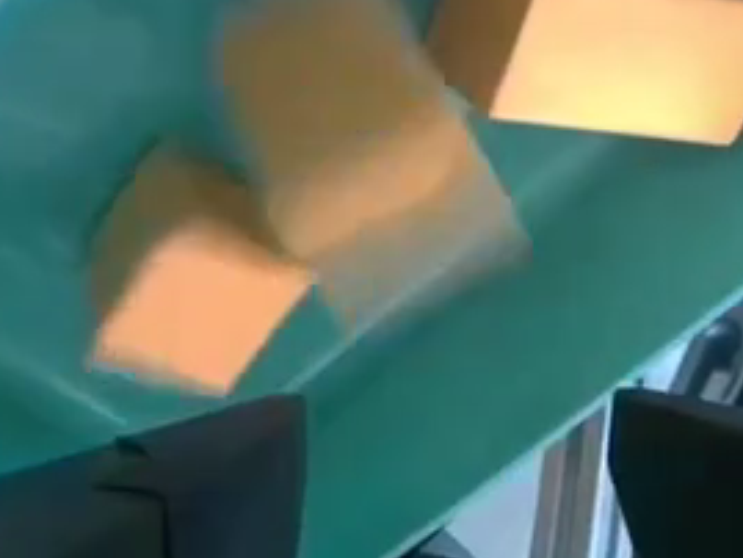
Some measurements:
- Cutting away the image from the top down, is the orange block at pixel 592,42 gone before the tan block at pixel 200,288?
- yes
- If x-coordinates increased from the right edge toward the left edge, would the tan block at pixel 200,288 have a higher x-coordinate than the orange block at pixel 592,42?
- yes
- After img = np.flipud(img), which side of the tan block at pixel 200,288 is the orange block at pixel 592,42 on, left or right?
- right
- If you scatter-plot the objects' pixel coordinates on matplotlib's default y-up axes without inverting them, which of the tan block at pixel 200,288 or the orange block at pixel 592,42 is plotted higher?
- the tan block
